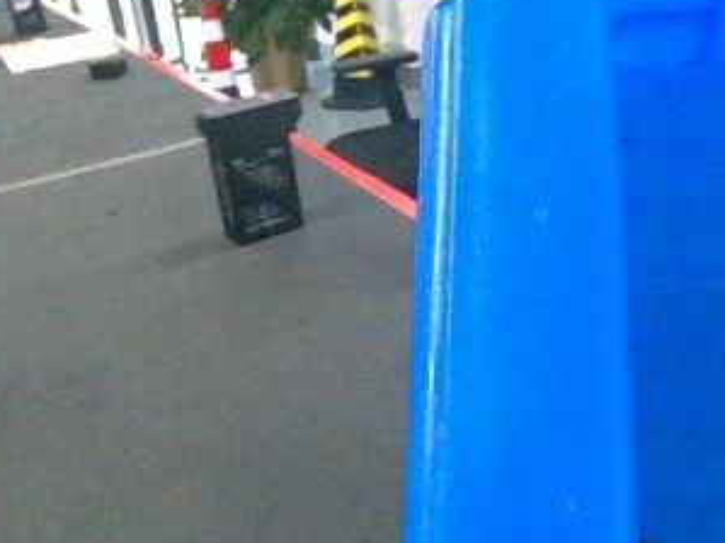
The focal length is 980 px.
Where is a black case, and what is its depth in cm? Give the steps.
Position in the image: (250, 168)
Opposite edges: (244, 99), (277, 233)
Size in the image = √((277 − 244)² + (233 − 99)²) = 138 px
Actual size ≈ 13.6 cm
Depth = focal length × actual size / size in the image = 980 × 13.6 / 138 = 96.6 cm
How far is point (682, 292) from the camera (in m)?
0.263
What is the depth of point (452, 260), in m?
0.084
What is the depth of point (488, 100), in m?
0.091
